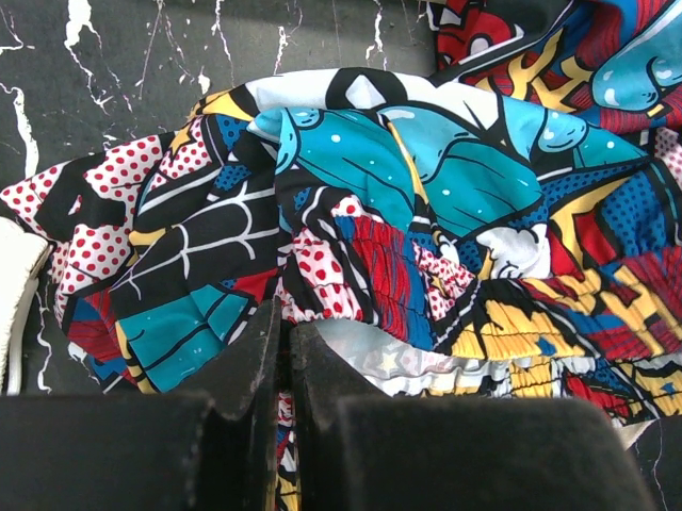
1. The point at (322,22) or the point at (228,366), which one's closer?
The point at (228,366).
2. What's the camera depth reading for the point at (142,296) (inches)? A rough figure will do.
7in.
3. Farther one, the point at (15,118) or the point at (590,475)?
The point at (15,118).
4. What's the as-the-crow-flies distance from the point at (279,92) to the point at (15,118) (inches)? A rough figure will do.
5in.
